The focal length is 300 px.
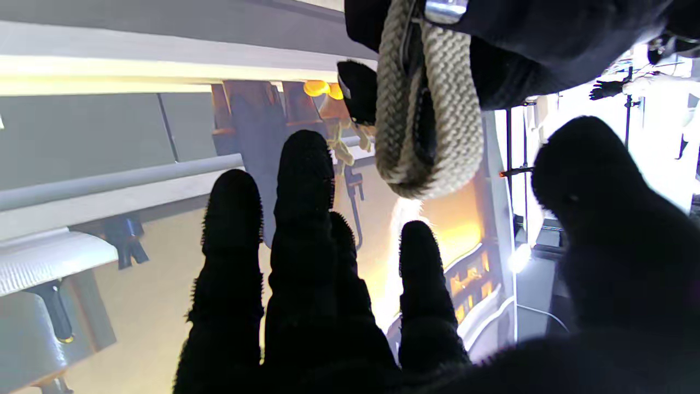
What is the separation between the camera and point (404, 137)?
13.1cm

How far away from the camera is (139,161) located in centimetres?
34.3

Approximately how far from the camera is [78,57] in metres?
0.31

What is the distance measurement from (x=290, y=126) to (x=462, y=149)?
0.40 meters

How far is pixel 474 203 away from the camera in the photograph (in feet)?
3.17

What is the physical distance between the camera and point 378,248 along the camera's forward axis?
62.6 cm

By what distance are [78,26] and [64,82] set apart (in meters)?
0.07

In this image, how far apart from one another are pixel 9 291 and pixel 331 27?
0.57 meters

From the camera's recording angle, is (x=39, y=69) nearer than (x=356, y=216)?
Yes

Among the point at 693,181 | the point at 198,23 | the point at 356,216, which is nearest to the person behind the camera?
the point at 198,23

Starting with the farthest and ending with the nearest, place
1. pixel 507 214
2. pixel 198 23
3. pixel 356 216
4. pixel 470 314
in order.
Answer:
pixel 507 214, pixel 470 314, pixel 356 216, pixel 198 23

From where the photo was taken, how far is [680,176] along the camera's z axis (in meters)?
2.98

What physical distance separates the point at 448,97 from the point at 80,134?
375 millimetres

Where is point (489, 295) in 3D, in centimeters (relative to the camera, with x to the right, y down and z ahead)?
(48.5, 34.2, 103.1)

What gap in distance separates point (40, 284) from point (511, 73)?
42.7 centimetres

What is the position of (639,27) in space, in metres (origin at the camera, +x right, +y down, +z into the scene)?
(0.119, -0.070, 0.120)

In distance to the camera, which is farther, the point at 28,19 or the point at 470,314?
the point at 470,314

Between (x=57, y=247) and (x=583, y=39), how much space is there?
1.425 feet

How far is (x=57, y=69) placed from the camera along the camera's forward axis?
0.30m

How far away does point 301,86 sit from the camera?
50.1 centimetres

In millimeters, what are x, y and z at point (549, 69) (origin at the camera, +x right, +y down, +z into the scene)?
(87, -55, 129)

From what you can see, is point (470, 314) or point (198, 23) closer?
point (198, 23)

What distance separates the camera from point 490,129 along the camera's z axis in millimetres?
1070
